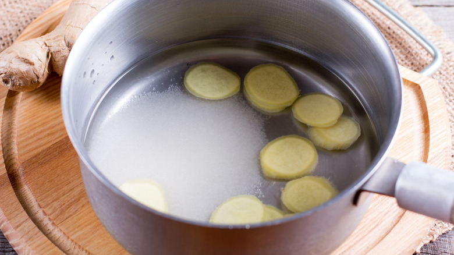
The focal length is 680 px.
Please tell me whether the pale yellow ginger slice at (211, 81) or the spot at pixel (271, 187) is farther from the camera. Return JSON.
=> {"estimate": "pale yellow ginger slice at (211, 81)"}
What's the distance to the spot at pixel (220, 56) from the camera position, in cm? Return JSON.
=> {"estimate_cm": 34.4}
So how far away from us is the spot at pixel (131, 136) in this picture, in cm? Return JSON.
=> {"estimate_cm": 30.4}
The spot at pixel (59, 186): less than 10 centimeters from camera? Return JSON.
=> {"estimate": false}
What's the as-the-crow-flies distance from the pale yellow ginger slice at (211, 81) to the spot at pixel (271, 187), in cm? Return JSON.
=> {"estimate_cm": 7.0}
